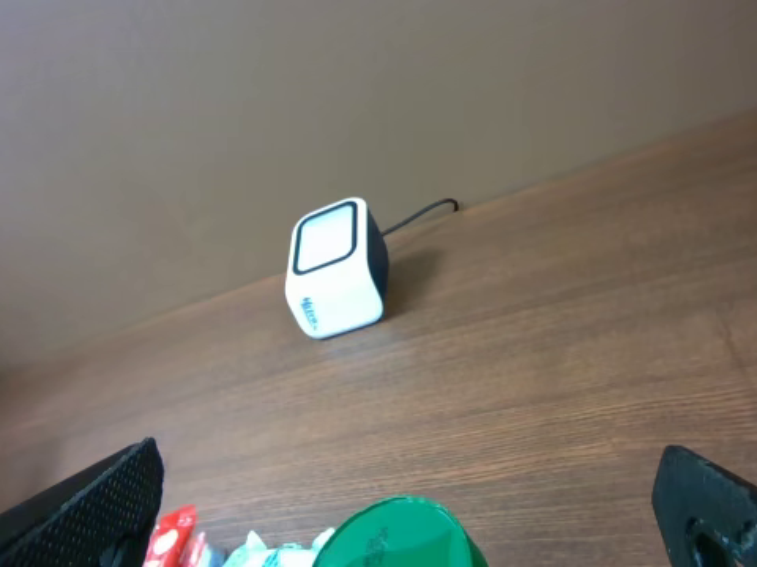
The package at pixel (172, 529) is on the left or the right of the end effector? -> Left
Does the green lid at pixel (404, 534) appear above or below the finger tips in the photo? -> Below
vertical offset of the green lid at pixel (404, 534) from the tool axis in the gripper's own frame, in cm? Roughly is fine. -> 9 centimeters down
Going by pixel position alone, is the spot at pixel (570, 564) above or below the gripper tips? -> Below
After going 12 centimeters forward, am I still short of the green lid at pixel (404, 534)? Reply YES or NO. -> NO
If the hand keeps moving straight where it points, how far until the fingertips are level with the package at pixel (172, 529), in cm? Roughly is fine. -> ~14 centimeters
